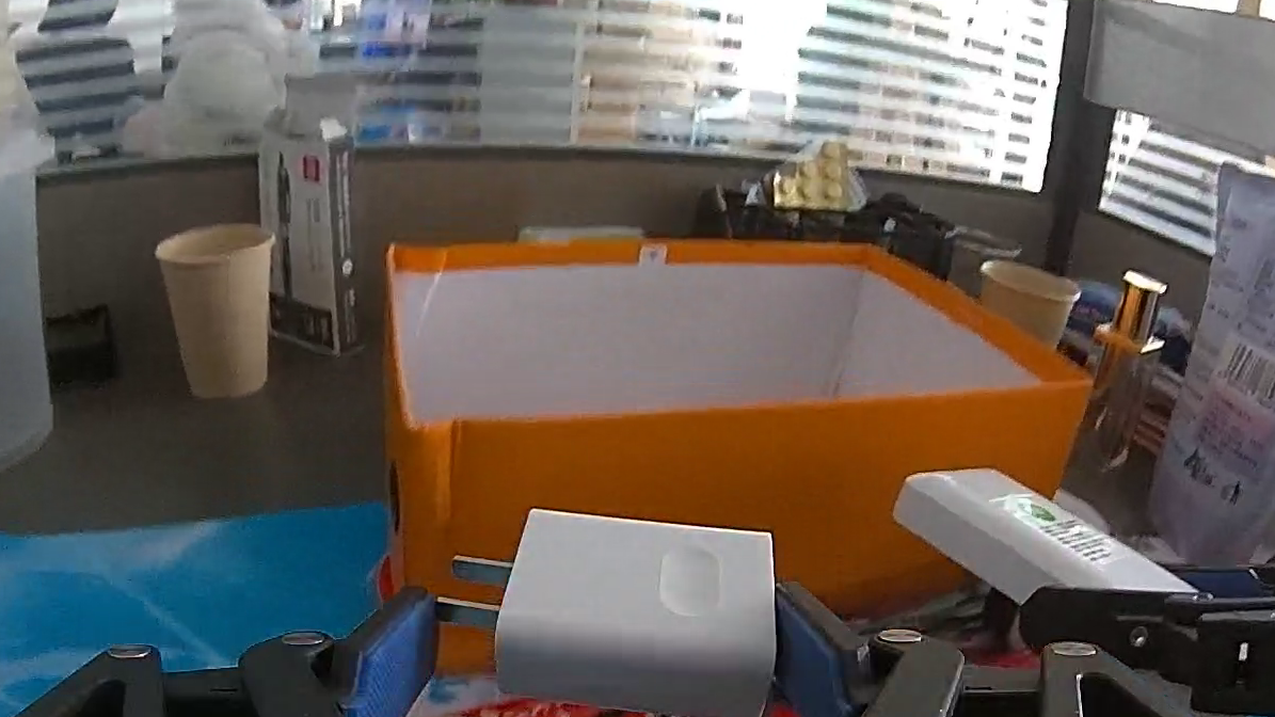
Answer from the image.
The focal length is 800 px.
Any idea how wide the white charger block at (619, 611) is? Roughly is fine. 5 centimetres.
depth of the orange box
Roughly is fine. 48 centimetres.
